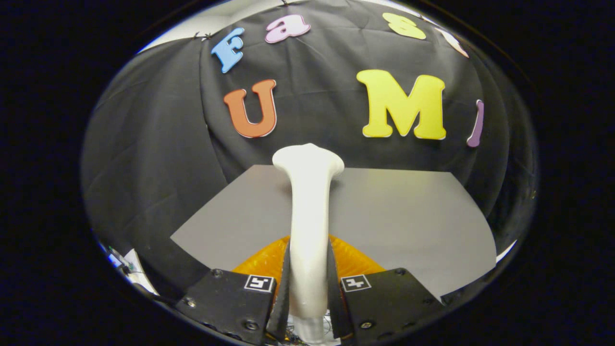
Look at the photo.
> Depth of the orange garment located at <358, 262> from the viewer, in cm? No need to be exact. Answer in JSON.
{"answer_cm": 9}
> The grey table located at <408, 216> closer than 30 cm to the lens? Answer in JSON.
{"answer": true}
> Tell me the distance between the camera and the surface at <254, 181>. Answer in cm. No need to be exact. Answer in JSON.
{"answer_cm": 36}
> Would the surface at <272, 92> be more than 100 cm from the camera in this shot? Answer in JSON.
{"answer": false}
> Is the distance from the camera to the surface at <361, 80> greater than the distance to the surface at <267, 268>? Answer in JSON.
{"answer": true}
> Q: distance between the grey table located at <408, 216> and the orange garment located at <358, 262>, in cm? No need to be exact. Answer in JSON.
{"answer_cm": 16}
